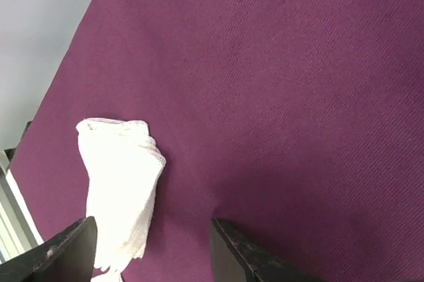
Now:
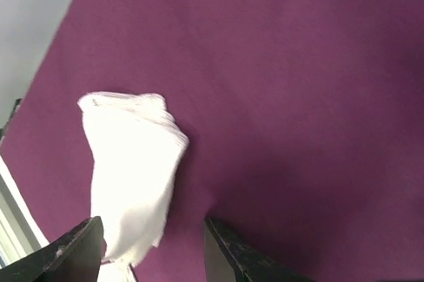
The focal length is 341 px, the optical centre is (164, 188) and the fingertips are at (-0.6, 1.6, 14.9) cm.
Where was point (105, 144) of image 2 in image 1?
[99, 164]
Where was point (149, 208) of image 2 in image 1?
[133, 222]
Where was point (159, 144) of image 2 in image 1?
[141, 164]
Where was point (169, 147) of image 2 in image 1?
[149, 167]
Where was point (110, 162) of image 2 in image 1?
[101, 180]
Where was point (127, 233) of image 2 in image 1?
[114, 245]
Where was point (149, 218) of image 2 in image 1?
[133, 231]
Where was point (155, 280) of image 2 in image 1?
out of view
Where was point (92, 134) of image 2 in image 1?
[87, 154]
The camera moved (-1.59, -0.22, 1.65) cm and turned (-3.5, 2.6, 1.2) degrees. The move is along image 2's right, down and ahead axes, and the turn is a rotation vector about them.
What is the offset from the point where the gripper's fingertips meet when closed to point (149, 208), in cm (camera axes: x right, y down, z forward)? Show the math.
Match in image 1: (133, 222)
Lens distortion: small
Without the rotation = (133, 222) rotated by (3.5, -2.6, -1.2) degrees = (118, 202)
Parallax in x = 118 - 149 = -31 px
Pixels from centre = 118 - 164 = -46 px
Depth = (focal length * move right - pixels from centre * move ahead) / parallax = (341 * (-1.59) - (-46) * 1.65) / (-31) = (-542.19 - (-75.9)) / (-31) = -466.29 / (-31) = 15.0 cm
Right of the camera = (x - centre x) * depth / focal length = (149 - 164) * 15.0 / 341 = -0.7 cm
Down from the camera = (y - centre y) * depth / focal length = (208 - 188) * 15.0 / 341 = 0.9 cm
From the fingertips = (right, down, depth) - fingertips = (-0.7, 0.9, 15.0) - (-0.6, 1.6, 14.9) = (-0.1, -0.7, 0.1) cm
Is that point where the fingertips would close? maybe
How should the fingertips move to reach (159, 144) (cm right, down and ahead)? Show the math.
Match in image 1: (141, 164)
Lens distortion: small
Without the rotation = (141, 164) rotated by (3.5, -2.6, -1.2) degrees = (124, 143)
Parallax in x = 124 - 159 = -35 px
Pixels from centre = 124 - 164 = -40 px
Depth = (focal length * move right - pixels from centre * move ahead) / parallax = (341 * (-1.59) - (-40) * 1.65) / (-35) = (-542.19 - (-66)) / (-35) = -476.19 / (-35) = 13.6 cm
Right of the camera = (x - centre x) * depth / focal length = (159 - 164) * 13.6 / 341 = -0.2 cm
Down from the camera = (y - centre y) * depth / focal length = (144 - 188) * 13.6 / 341 = -1.8 cm
From the fingertips = (right, down, depth) - fingertips = (-0.2, -1.8, 13.6) - (-0.6, 1.6, 14.9) = (0.4, -3.4, -1.3) cm
Is that point where the fingertips would close? no
